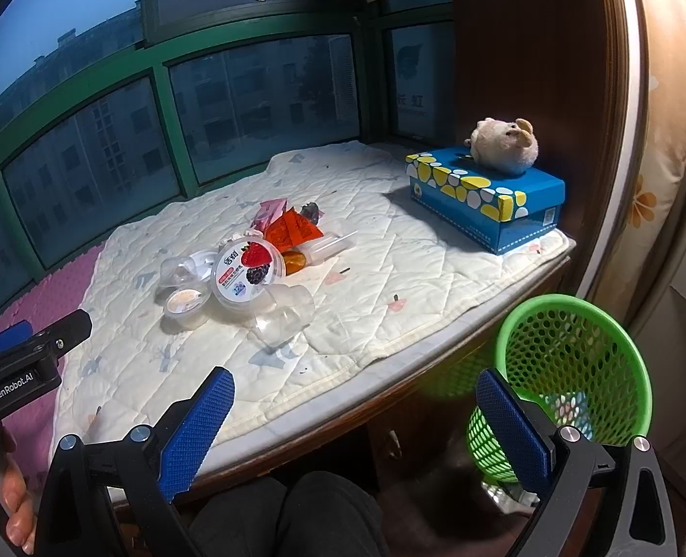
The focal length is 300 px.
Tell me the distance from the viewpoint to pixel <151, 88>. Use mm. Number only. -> 553
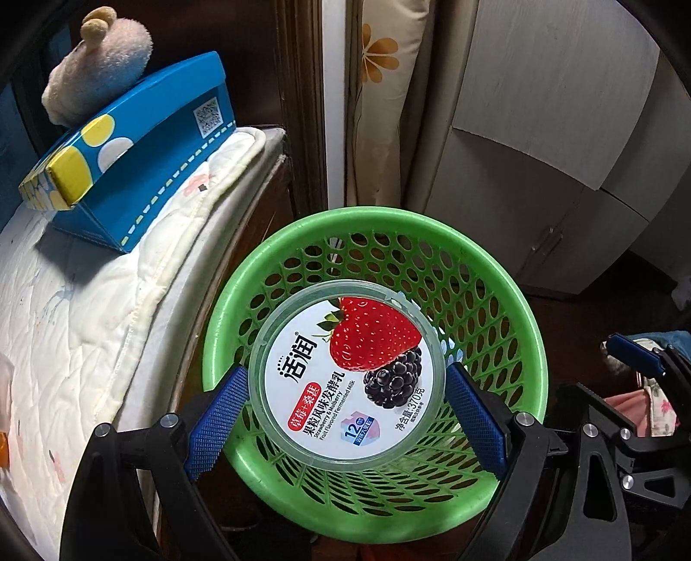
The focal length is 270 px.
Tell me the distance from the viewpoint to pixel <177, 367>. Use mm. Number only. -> 131
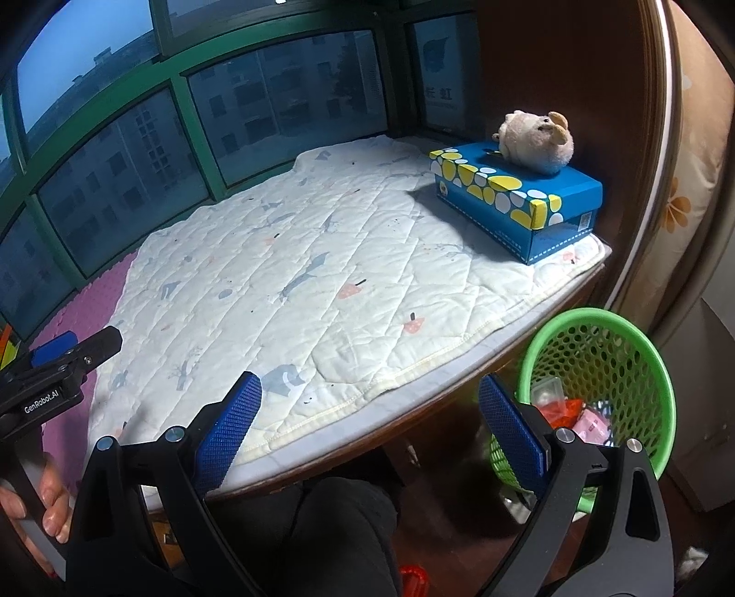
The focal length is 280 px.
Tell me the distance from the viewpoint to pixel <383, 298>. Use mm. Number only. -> 313
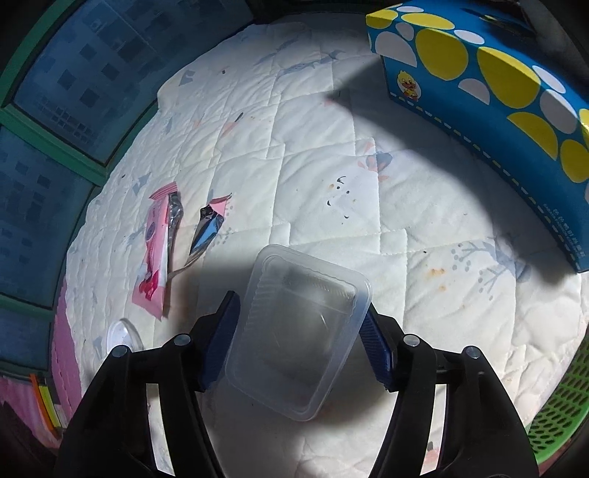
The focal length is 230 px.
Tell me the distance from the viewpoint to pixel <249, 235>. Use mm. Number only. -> 171
